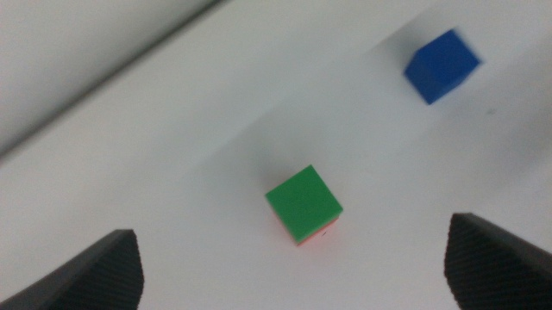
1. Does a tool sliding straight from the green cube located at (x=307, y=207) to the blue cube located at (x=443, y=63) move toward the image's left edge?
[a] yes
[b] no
[b]
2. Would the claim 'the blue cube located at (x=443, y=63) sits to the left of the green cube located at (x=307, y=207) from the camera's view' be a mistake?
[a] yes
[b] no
[a]
